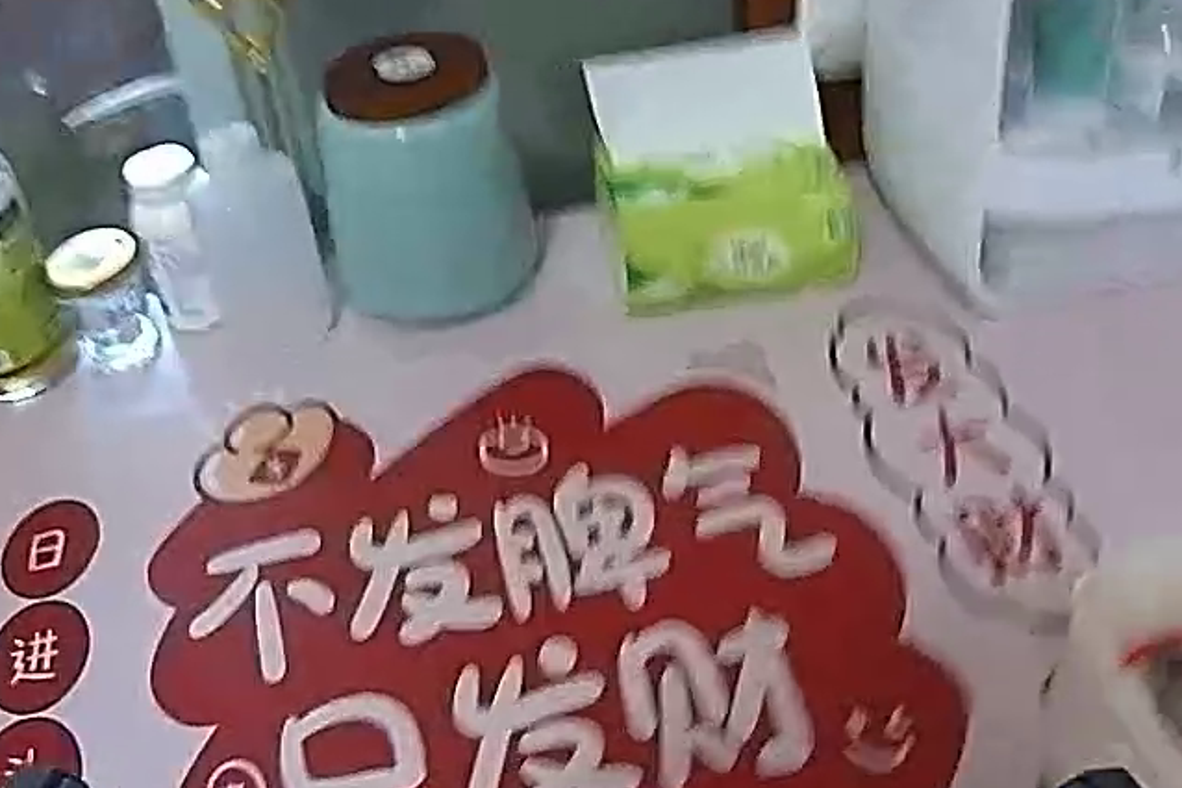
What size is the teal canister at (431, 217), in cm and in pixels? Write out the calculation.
Physical span ~ 15.5 cm
Edges: (402, 36), (449, 322)
Apparent span = sqrt((449 - 402)**2 + (322 - 36)**2) = 290 px
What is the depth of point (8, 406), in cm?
60.9
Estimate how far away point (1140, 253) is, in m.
0.58
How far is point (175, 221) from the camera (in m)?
0.57
